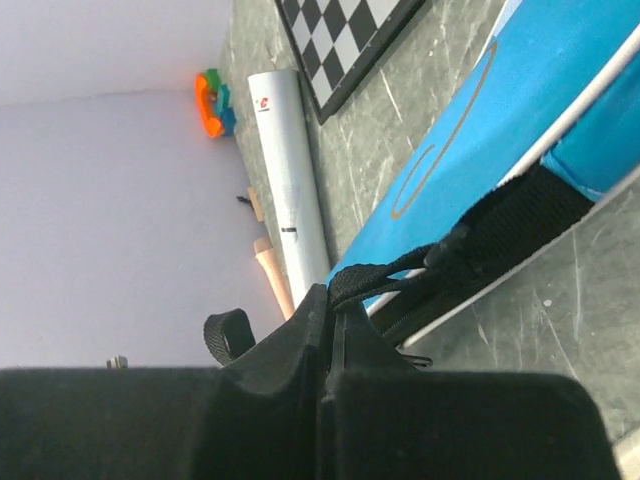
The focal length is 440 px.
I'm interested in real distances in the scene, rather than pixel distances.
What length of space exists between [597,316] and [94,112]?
912 mm

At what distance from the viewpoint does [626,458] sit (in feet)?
0.887

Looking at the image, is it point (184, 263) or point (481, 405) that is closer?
point (481, 405)

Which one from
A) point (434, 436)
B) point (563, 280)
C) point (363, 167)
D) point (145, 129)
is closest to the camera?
point (434, 436)

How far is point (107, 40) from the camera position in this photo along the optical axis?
2.438 ft

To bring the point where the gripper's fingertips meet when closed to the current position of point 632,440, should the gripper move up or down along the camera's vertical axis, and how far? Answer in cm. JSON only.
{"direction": "down", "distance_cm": 11.3}

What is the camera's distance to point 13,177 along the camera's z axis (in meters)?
0.797

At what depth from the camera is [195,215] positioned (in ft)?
2.926

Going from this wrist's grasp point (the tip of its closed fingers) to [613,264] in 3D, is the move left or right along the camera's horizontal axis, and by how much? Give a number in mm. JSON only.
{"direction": "right", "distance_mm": 186}

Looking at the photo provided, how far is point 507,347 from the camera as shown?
373mm

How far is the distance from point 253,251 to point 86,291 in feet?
1.006

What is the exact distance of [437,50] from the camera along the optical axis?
0.357 meters

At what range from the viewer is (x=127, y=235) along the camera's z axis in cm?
83.9

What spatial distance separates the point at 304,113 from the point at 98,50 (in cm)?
42.0

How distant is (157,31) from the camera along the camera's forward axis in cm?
75.9

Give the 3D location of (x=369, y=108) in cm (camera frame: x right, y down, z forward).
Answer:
(5.4, -14.2, 46.5)

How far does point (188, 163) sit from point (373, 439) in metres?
0.941

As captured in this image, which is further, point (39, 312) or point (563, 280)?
point (39, 312)

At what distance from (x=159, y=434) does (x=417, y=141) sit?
407 mm

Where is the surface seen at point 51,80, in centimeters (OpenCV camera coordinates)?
(-47.4, -28.3, 79.8)

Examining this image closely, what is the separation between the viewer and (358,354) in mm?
84

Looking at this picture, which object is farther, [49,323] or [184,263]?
[184,263]

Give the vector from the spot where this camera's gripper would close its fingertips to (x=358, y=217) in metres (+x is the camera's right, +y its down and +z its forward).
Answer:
(0.043, -0.046, 0.396)

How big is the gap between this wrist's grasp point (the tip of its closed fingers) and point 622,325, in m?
0.235

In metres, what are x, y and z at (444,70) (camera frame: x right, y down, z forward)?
(0.104, -0.142, 0.355)

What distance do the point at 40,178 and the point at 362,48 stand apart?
67.6cm

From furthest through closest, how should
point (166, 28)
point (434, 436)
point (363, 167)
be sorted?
point (166, 28), point (363, 167), point (434, 436)
